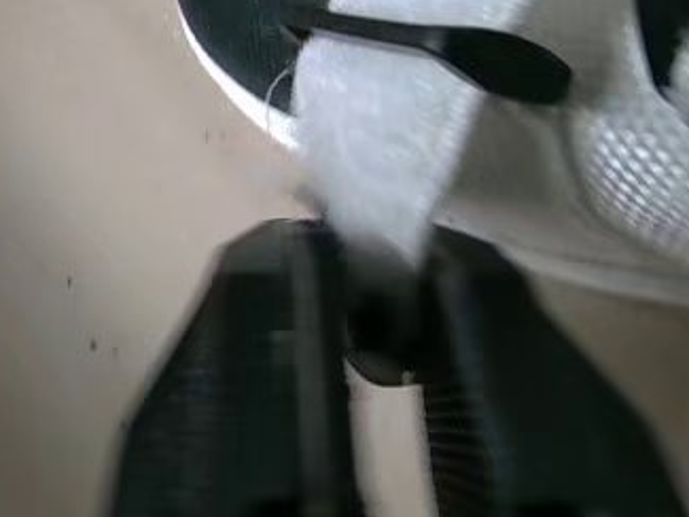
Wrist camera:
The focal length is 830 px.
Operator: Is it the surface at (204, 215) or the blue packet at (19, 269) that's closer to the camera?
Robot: I can't answer that: there isn't a blue packet in the photo.
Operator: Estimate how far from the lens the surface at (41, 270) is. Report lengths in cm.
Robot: Estimated at 15.4 cm.
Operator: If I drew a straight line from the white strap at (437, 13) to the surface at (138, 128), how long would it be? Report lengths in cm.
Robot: They're about 8.7 cm apart.
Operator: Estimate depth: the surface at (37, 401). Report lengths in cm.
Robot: Maybe 14.8 cm.
